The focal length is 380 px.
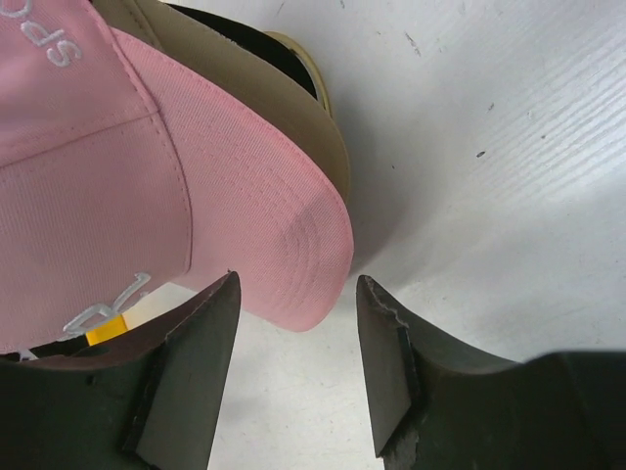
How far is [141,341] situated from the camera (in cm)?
8.2

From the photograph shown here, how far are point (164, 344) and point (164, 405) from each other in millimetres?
12

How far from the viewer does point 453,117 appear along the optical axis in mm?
194

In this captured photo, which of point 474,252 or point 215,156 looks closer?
point 215,156

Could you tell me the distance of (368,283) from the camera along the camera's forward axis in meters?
0.131

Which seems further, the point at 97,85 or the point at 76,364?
the point at 97,85

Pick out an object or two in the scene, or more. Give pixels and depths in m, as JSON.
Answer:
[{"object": "tan hat", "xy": [245, 68], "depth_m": 0.168}, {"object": "pink hat", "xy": [117, 176], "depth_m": 0.150}]

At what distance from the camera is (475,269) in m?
0.204

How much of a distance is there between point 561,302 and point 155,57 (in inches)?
8.00

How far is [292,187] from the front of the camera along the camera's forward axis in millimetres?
162

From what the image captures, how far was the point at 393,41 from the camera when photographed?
208mm

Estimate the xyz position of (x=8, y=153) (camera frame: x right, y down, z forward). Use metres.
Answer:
(-0.102, -0.029, 0.127)

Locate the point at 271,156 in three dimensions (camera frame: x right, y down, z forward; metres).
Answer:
(-0.017, -0.034, 0.156)

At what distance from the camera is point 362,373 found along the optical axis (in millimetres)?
282

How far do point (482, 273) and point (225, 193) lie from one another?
13.8 centimetres

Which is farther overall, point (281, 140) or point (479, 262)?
point (479, 262)

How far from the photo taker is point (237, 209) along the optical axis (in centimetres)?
17.1

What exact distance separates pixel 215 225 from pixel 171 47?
76 mm
